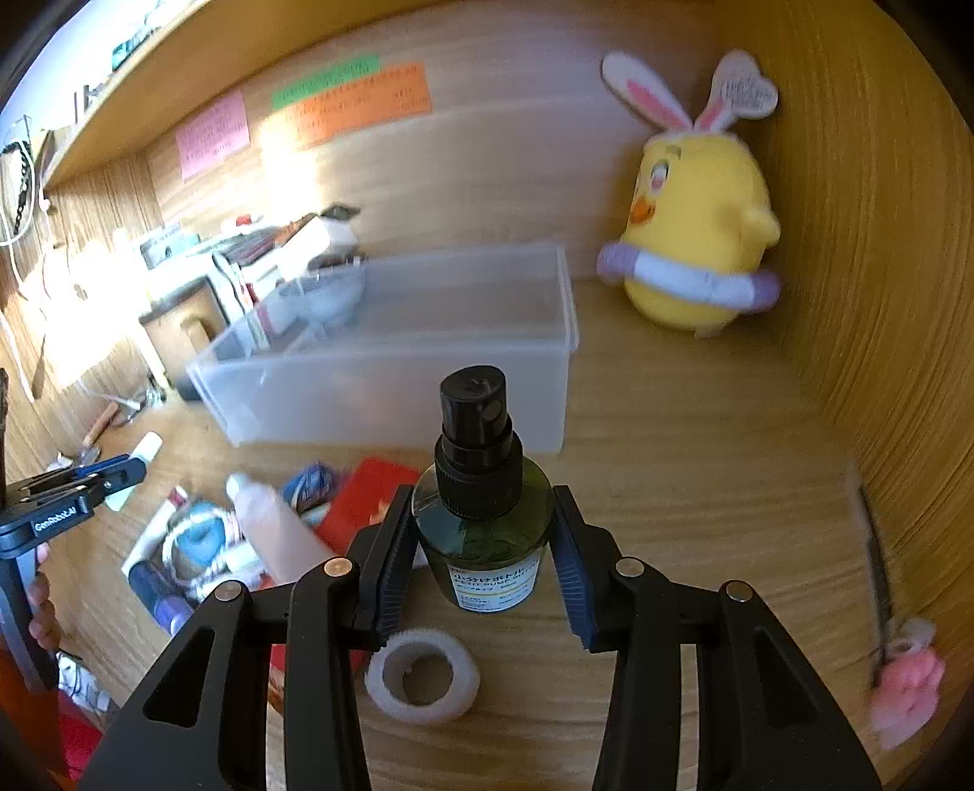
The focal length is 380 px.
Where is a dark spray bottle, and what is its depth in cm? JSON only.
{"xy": [481, 504], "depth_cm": 8.9}
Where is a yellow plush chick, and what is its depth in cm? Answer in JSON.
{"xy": [701, 207], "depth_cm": 20.5}
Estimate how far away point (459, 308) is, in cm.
32.4
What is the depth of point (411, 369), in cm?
18.4
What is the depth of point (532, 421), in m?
0.198
